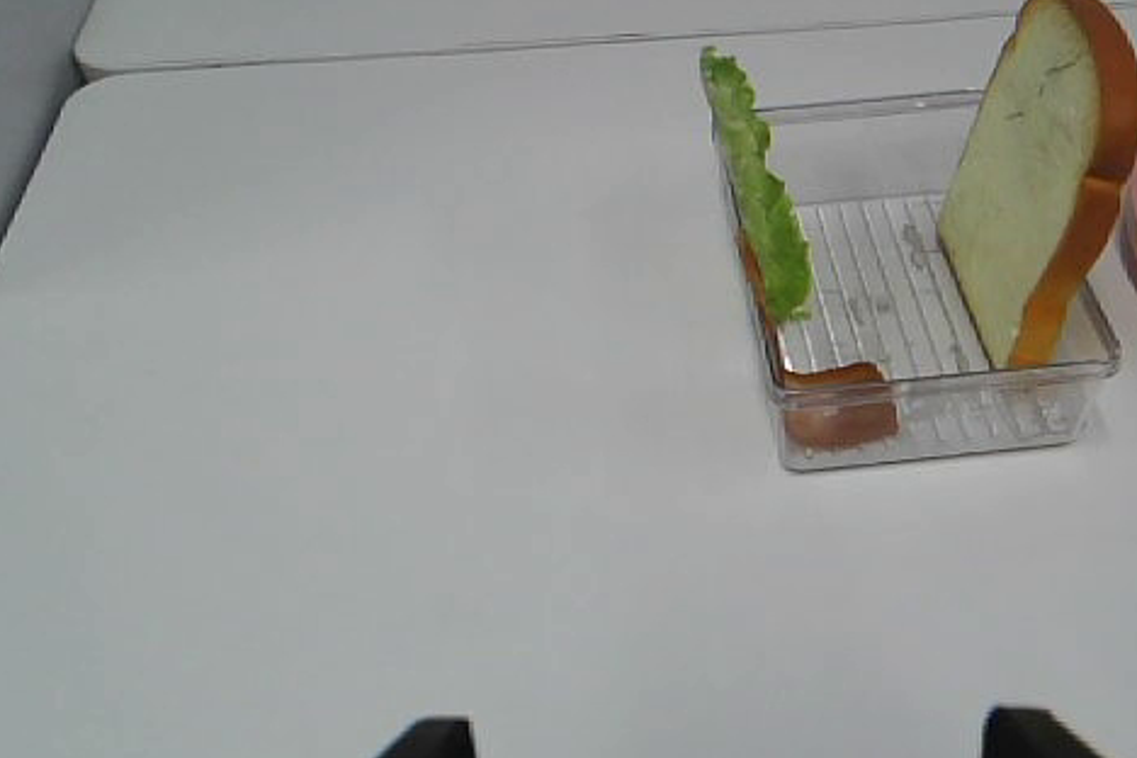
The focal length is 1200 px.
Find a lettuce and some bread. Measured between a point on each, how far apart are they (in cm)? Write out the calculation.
Lettuce: at (771, 224), depth ~ 48.6 cm
Bread: at (1031, 207), depth ~ 47.2 cm
Offset in the image plane ~ 10.1 cm
Depth offset = 48.6 - 47.2 = 1.4 cm
Distance = sqrt(offset in the image plane**2 + depth offset**2) = sqrt(10.1**2 + 1.4**2) = 10.2 cm
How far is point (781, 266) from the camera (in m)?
0.497
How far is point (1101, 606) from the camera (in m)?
0.434
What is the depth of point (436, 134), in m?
0.632
